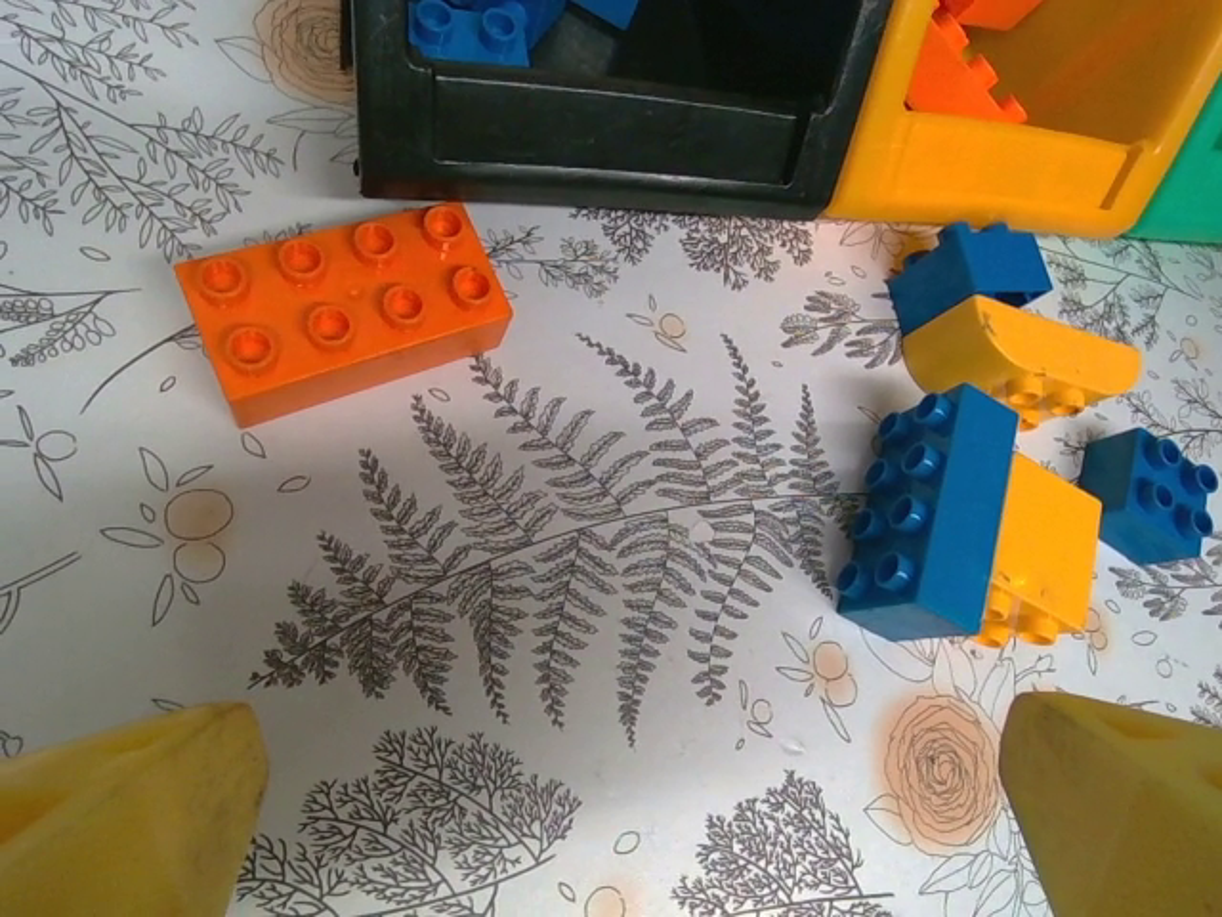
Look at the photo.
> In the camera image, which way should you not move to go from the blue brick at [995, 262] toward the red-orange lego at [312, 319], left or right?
Right
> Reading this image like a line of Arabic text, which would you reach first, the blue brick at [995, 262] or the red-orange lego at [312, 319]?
The blue brick
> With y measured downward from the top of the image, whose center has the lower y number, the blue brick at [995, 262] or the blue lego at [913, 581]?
The blue brick
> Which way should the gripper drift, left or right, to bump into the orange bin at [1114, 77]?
Right
